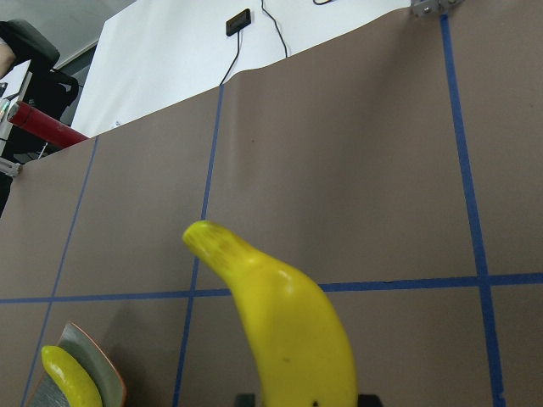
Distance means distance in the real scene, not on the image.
How far would I have to move to get from pixel 412,103 to pixel 133,314 in a straight line? -> Around 0.542 m
So is pixel 397,341 further from the camera than 0.6 m, would you say? -> No
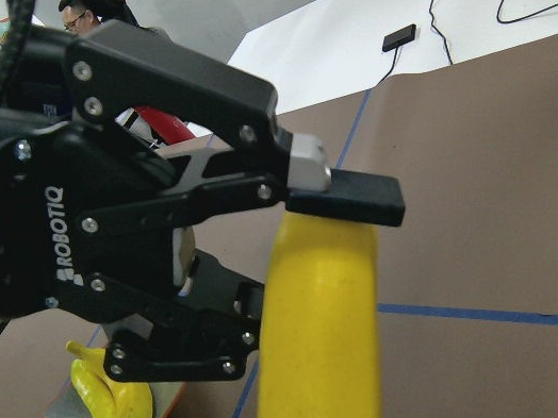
How far would I have to move to get from pixel 406,385 to pixel 339,3 in a straight line? -> Around 1.213 m
So is pixel 375,238 further from the camera than 0.45 m, would you say? -> No
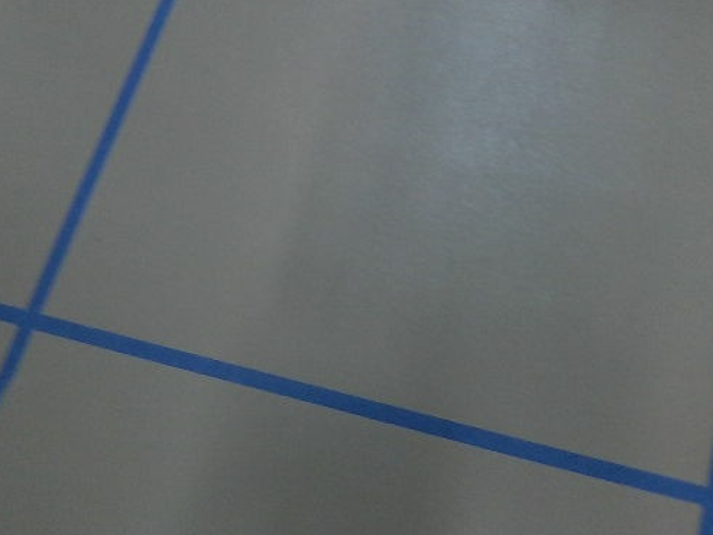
How far would I have to move to get from pixel 29,378 to pixel 155,485 in a straight line? -> Around 0.101 m
So is pixel 375,234 further from the camera than 0.28 m, would you say? -> Yes
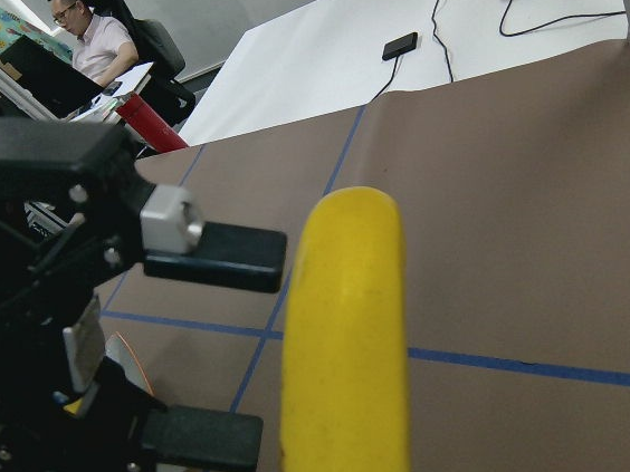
How far would I have to move to get from pixel 406,85 to pixel 169,192 in a straight line? -> Around 0.883 m
So is pixel 430,89 further from the camera than 0.5 m, would you say? -> Yes
